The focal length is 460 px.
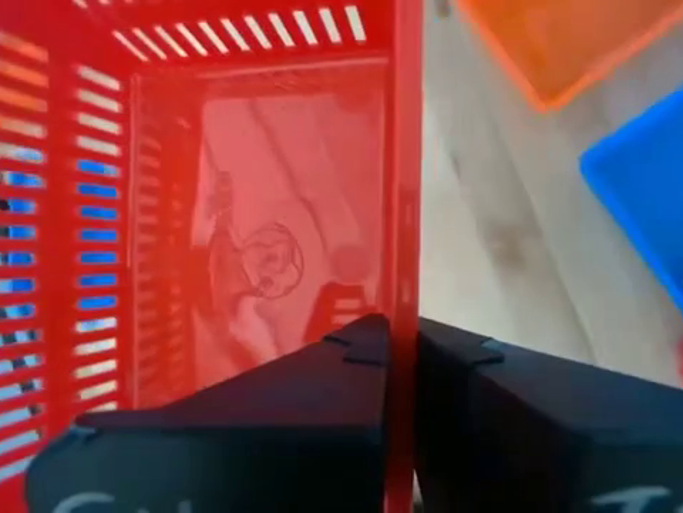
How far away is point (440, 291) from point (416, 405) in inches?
12.74

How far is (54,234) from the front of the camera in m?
0.141

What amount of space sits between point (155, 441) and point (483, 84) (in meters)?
0.351

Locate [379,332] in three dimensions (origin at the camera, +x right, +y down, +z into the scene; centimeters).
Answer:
(0.7, 1.4, 8.4)

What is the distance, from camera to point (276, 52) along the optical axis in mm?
153

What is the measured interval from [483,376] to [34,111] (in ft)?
0.468

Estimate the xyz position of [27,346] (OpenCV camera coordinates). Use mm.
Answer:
(-91, 26, 133)

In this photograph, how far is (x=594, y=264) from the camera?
318mm

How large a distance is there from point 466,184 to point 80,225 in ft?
1.002

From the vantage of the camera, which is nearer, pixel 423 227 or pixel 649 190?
pixel 649 190

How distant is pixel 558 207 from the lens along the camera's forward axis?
32.3 cm

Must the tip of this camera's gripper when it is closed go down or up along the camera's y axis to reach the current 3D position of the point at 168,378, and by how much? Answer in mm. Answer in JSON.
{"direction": "down", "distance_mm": 23}

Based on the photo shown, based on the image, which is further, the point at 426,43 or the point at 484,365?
the point at 426,43

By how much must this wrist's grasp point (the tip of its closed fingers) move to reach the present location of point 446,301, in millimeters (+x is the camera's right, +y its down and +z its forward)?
(78, 18, 285)

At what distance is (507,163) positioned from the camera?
0.332 metres

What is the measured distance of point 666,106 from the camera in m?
0.254

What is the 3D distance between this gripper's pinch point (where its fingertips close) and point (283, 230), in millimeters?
67

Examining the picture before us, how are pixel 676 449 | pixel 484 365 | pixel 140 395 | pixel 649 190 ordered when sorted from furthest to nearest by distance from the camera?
pixel 649 190 > pixel 140 395 > pixel 484 365 > pixel 676 449

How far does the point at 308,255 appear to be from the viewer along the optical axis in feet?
0.524

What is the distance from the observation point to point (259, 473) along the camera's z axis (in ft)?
0.117

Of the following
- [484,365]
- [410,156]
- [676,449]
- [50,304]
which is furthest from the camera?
[50,304]

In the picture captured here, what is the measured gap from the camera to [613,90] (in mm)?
309

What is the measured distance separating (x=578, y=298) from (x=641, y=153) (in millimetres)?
105

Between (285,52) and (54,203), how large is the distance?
0.087 meters

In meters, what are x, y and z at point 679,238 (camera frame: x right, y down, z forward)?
(0.227, -0.012, 0.304)

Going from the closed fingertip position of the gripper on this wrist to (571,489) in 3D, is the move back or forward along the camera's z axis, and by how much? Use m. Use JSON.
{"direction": "back", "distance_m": 0.072}

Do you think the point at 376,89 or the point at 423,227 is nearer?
the point at 376,89
